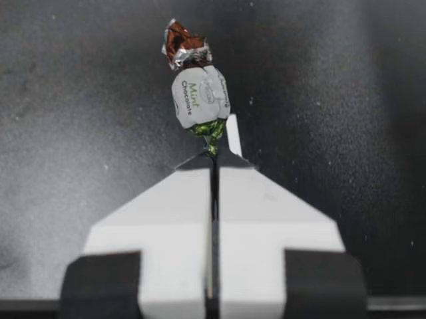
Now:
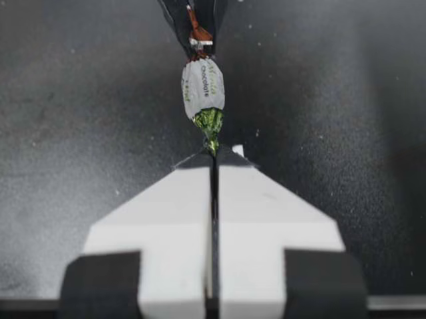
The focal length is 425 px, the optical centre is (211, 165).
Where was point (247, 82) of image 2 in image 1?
[239, 46]
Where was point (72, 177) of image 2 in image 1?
[59, 153]
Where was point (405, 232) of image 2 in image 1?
[405, 201]
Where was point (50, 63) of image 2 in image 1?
[30, 31]
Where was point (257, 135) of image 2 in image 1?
[251, 103]
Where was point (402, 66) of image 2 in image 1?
[404, 24]
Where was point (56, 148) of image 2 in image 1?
[40, 122]
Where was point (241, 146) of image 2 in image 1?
[234, 116]
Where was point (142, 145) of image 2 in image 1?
[130, 117]
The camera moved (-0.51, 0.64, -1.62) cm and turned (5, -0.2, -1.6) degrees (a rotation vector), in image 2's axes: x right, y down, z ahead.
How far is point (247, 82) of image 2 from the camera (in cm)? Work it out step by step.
In image 1: (239, 46)
Lens distortion: small
Corrected for the turn = (239, 46) rotated by (-5, 0.2, 1.6) degrees = (243, 86)
Parallax in x = 243 − 247 = -4 px, too small to triangulate
Depth ≈ 40.4 cm
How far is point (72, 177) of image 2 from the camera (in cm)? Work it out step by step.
In image 1: (59, 153)
Lens distortion: small
Corrected for the turn = (59, 153) rotated by (-5, 0.2, 1.6) degrees = (60, 186)
Parallax in x = 60 − 72 = -12 px
Pixels from centre = 60 − 211 = -151 px
Depth = (focal length × move right − pixels from centre × move ahead) / parallax = (425 × (-0.51) − (-151) × (-1.62)) / (-12) = (-216.75 − 244.62) / (-12) = -461.37 / (-12) = 38.4 cm
